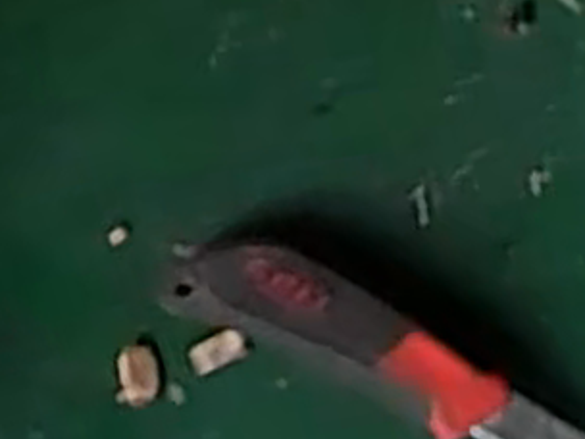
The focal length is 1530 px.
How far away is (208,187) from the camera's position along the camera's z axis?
0.61m

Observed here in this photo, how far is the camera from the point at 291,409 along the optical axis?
58.8 centimetres

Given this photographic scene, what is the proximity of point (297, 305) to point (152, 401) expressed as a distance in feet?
0.22

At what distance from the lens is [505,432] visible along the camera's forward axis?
22.34 inches

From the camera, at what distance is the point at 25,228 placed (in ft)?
2.00

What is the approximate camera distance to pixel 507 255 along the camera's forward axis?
1.964ft

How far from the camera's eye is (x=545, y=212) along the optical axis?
1.967 feet

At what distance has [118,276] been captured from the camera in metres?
0.61

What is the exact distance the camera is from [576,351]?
0.58 m

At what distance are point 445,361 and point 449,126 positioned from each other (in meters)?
0.10

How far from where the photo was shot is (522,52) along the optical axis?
0.62 meters

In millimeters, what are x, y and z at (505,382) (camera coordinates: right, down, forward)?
(79, 61, 571)

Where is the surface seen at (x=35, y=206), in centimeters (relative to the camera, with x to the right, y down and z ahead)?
(-10.0, -0.5, 61.1)

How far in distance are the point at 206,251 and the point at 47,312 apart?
0.07 meters

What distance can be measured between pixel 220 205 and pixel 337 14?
9.2 cm

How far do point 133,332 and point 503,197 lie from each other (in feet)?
0.50

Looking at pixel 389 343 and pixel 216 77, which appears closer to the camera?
pixel 389 343

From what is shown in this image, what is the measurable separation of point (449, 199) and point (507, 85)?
53 millimetres

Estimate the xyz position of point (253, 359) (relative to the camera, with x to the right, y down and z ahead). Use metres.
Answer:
(-0.015, 0.053, 0.592)
